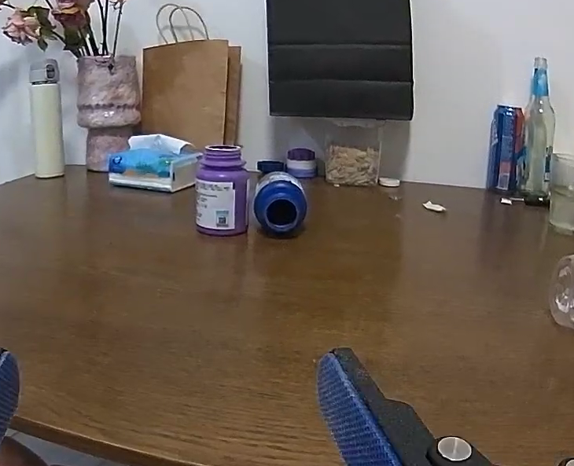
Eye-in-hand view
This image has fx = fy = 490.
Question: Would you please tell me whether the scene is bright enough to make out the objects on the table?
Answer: Yes, the scene is lit well enough to make out the objects clearly.

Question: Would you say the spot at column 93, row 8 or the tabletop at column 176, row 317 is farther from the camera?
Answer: the spot at column 93, row 8

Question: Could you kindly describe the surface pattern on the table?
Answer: The table has a brown wood-grain pattern.

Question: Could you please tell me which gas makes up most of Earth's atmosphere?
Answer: Nitrogen makes up most of Earth's atmosphere.

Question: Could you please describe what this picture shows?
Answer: A brown wooden table holds an upright purple bottle, a blue bottle on its side, a tissue pack, a paper bag, a vase of flowers and some drink containers against a pale wall, with blue and black gripper fingers in the foreground.

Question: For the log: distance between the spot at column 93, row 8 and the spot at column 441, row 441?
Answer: 36.8 inches

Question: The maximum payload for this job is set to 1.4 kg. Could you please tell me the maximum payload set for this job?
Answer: The maximum payload is set to 1.4 kg.

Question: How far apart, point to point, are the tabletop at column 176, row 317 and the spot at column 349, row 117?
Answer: 21.5 inches

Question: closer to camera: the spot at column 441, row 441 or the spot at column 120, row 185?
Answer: the spot at column 441, row 441

